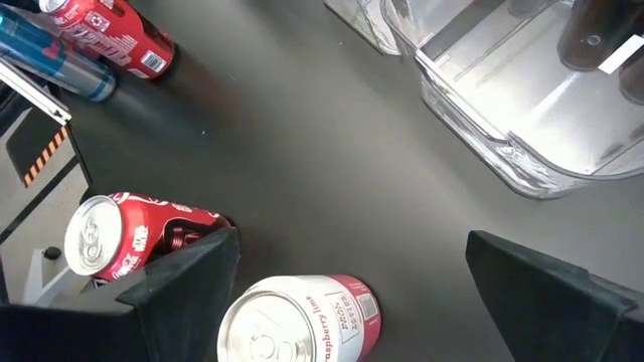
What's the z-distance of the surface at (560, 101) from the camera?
24.2cm.
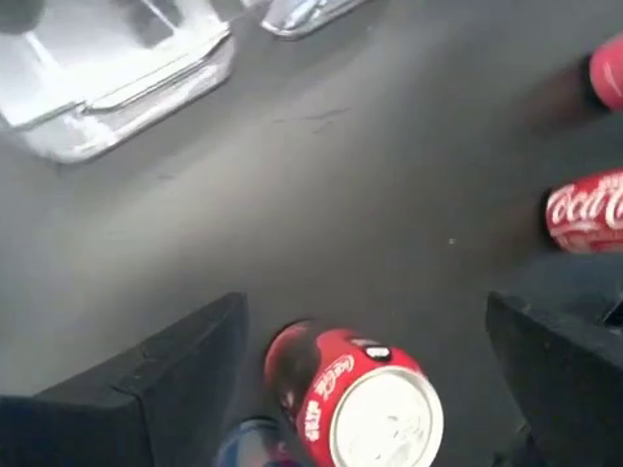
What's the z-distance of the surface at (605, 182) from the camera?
31.2cm.
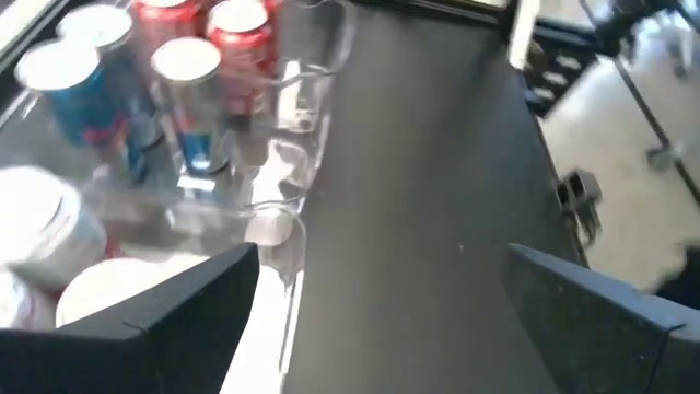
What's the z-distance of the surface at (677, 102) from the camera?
234.7cm.
